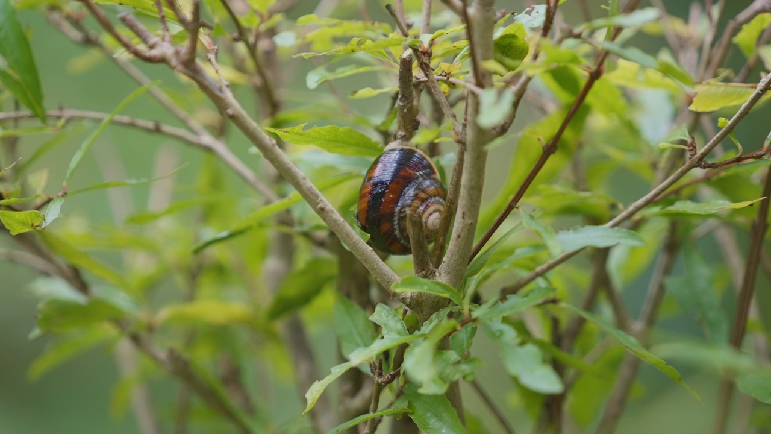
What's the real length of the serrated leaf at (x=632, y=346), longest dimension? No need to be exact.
5 cm.
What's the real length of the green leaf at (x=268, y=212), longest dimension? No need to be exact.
6 cm.
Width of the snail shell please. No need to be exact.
3 cm.
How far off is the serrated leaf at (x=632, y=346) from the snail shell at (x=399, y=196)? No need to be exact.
8 cm.
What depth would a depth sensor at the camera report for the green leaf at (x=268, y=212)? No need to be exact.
28 cm.
